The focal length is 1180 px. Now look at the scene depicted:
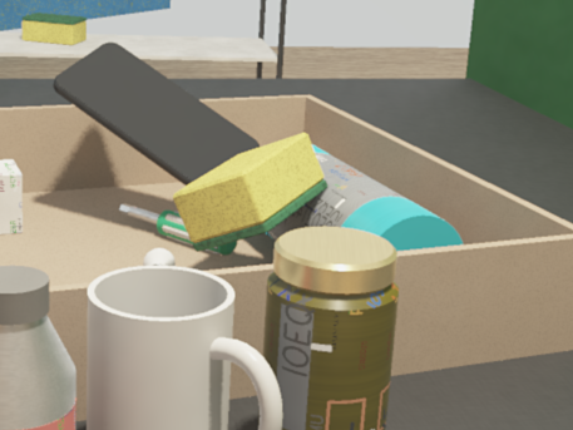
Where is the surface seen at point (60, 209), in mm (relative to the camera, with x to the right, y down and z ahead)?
(-181, -4, 940)

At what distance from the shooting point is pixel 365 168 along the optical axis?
97.1 cm

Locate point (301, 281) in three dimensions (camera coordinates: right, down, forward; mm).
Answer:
(7, 30, 534)

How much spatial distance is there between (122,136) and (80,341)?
29.2cm

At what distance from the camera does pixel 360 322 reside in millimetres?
535

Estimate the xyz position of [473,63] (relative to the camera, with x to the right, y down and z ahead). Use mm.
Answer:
(247, -201, 1575)

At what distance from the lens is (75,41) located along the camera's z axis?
182.4 centimetres

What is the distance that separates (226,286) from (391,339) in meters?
0.08

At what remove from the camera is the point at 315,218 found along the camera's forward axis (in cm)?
78.5

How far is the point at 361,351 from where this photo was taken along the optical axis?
1.773ft

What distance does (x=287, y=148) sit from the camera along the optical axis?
2.508ft

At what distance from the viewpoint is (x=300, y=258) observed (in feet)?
1.75

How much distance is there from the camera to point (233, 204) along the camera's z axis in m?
0.73

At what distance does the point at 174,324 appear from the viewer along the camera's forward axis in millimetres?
513
